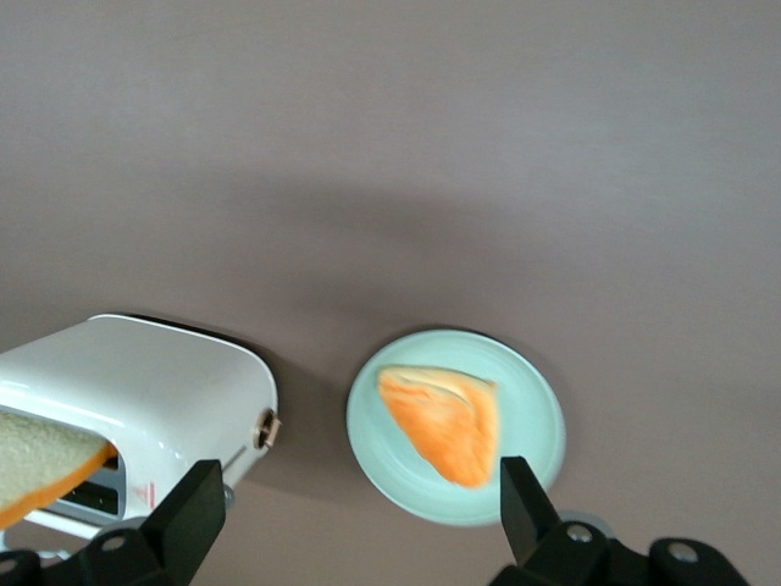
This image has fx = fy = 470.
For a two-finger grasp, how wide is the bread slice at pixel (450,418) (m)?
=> about 0.09 m
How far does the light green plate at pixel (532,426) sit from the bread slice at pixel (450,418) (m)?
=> about 0.08 m
